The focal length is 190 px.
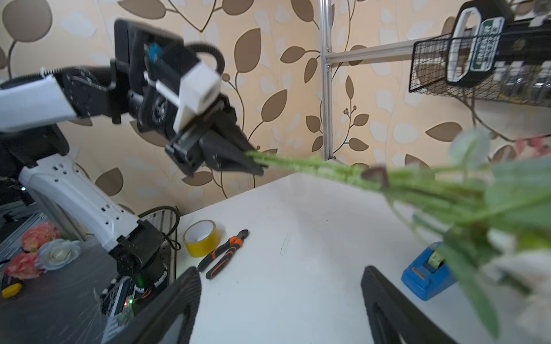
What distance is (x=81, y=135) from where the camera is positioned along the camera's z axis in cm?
60.7

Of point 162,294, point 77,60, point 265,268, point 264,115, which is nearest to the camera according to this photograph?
point 162,294

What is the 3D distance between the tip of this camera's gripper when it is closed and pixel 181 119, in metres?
0.203

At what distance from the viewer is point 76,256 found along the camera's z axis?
617 millimetres

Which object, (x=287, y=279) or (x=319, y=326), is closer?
(x=319, y=326)

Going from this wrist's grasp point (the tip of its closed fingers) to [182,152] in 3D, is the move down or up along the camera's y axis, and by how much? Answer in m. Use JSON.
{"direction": "up", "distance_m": 0.069}

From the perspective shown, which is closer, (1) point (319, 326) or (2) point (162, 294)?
(2) point (162, 294)

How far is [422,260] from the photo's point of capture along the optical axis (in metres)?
0.395

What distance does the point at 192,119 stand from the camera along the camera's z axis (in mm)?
243

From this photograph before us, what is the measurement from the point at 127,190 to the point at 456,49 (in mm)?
996

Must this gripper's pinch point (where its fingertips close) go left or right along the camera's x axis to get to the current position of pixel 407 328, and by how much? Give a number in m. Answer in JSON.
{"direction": "right", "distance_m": 0.041}

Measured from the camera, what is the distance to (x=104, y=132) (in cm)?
62.6

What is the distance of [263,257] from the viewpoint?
0.511 metres

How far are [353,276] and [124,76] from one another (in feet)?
1.760

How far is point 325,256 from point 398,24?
63.9 cm

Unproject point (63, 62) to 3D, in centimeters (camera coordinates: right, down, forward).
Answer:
(-58.6, -26.7, 52.1)

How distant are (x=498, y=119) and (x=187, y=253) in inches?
32.67

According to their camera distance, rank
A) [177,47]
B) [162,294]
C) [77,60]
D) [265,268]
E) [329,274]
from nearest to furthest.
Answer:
1. [162,294]
2. [177,47]
3. [329,274]
4. [265,268]
5. [77,60]

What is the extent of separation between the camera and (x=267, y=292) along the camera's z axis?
0.428 m

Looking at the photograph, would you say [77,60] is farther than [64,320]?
Yes

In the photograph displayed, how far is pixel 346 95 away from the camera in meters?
0.806

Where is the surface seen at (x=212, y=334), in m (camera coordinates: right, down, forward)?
(-0.131, 0.300, 0.374)

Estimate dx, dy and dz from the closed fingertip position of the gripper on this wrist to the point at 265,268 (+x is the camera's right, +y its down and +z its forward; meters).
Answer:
(-0.037, 0.183, 0.386)

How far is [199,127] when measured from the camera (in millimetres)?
245

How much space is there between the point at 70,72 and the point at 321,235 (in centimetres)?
58.0

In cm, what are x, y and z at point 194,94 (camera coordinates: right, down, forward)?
(-8.2, -6.6, 18.4)

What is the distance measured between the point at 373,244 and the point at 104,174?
0.875m
